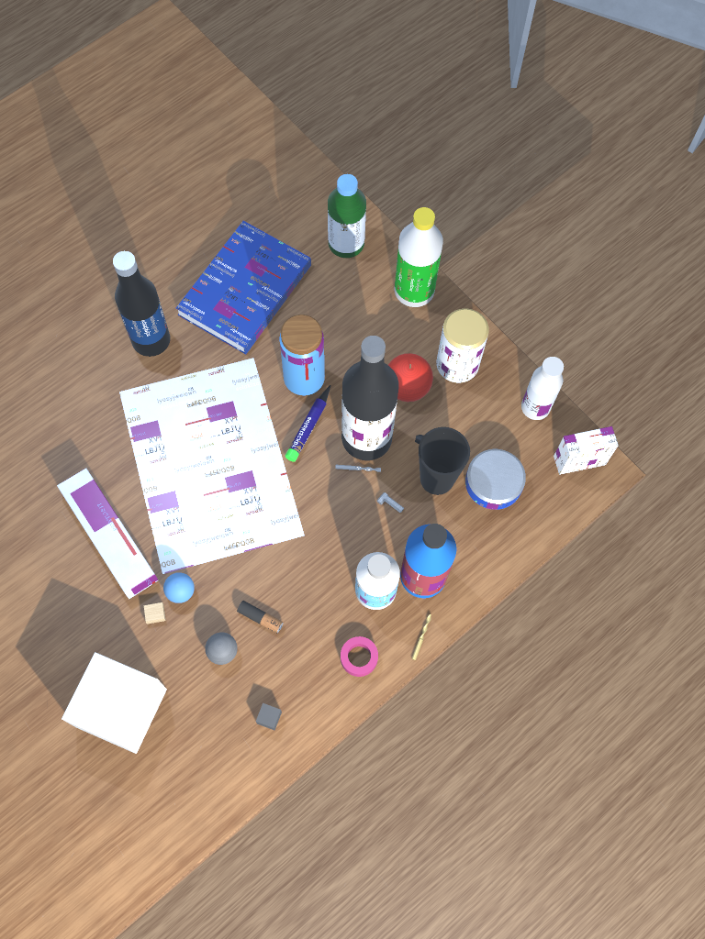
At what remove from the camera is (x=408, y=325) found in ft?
5.63

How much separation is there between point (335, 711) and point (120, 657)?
0.31 m

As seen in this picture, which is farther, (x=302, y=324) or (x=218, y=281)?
(x=218, y=281)

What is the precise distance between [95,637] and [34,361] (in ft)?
1.46

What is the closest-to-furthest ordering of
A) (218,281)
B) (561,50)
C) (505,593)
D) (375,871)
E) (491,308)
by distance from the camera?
(505,593) → (218,281) → (375,871) → (491,308) → (561,50)

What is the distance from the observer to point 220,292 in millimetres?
1705

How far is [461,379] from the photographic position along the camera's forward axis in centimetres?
166.6

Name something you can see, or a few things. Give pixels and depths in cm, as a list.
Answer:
- can (495, 479): 159.2 cm

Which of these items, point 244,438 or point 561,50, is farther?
point 561,50

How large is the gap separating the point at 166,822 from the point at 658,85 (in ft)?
7.25

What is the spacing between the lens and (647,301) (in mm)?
2569

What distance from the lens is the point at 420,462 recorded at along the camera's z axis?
5.004ft

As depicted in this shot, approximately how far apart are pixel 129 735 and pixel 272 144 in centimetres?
99.0

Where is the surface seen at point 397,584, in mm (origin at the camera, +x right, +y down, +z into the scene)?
(60, 155, 1482)

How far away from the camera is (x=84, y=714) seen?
141.5 cm

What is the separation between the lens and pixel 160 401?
1.67 metres

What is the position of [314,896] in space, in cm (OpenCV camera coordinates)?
(-7.3, 81.9, 210.8)

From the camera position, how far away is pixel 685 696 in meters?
2.25
